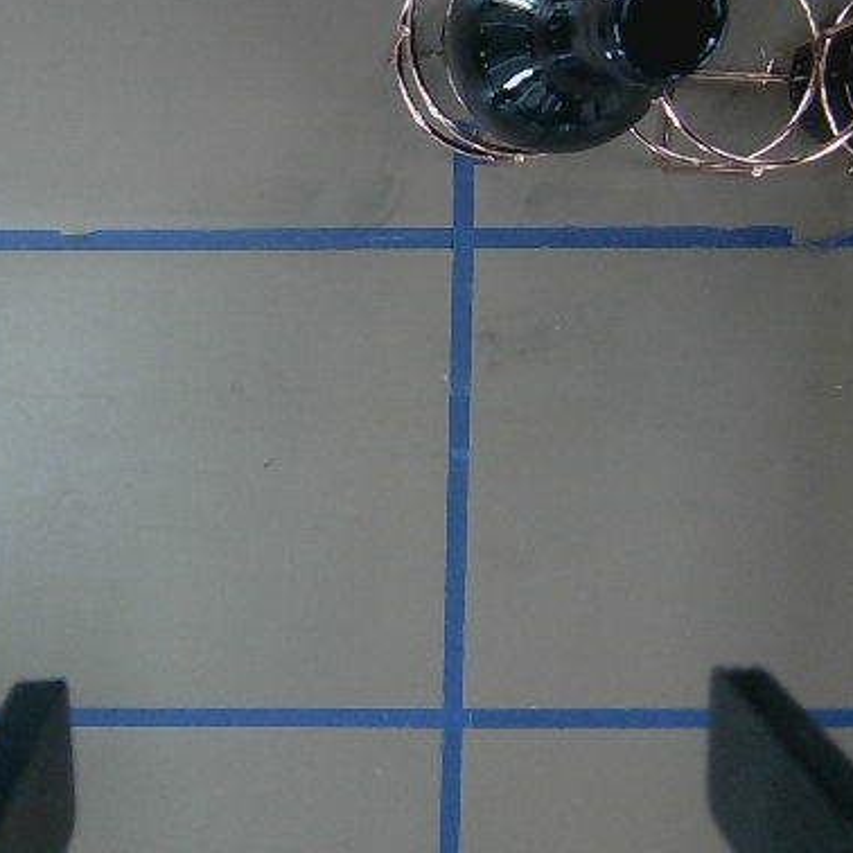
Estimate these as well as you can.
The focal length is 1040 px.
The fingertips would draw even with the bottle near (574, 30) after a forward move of 13.2 centimetres.
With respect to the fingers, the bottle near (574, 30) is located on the right.
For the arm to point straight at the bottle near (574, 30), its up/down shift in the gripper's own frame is 12.3 centimetres up.
